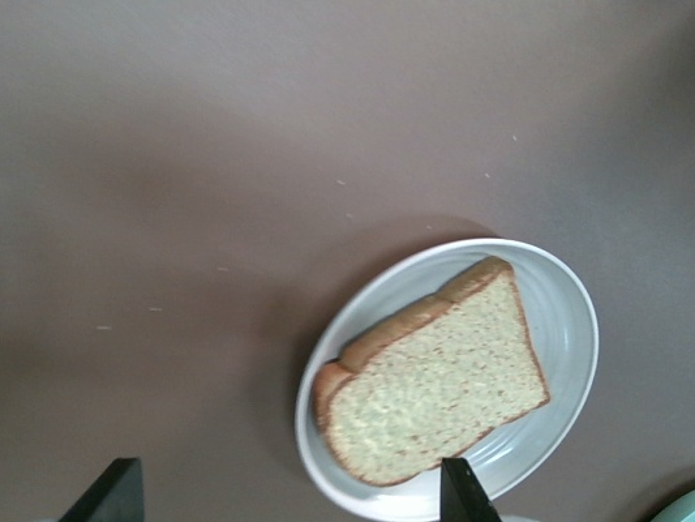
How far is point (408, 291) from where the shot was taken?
0.952ft

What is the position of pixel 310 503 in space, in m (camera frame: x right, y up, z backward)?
(-0.025, -0.164, -0.335)

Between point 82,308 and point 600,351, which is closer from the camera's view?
point 82,308

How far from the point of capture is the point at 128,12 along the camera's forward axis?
210mm

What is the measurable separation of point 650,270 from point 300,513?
291 millimetres

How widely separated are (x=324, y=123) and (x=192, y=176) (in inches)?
2.73

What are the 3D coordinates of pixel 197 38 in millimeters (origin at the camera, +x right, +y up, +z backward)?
(-66, 98, -221)

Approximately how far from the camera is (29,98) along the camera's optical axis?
0.208 m

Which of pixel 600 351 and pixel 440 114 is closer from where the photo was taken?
pixel 440 114

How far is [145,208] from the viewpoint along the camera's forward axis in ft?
0.781

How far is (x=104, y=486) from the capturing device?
0.414 feet

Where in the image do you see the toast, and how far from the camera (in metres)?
(438,376), 0.309 metres

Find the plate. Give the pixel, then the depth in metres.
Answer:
(569,337), 0.337 metres

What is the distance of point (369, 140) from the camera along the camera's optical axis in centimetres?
26.1

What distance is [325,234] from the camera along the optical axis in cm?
27.2

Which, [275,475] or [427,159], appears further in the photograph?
[275,475]

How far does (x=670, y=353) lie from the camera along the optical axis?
39.2cm

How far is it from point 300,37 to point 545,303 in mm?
215

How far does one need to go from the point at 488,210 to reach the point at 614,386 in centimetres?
19.5
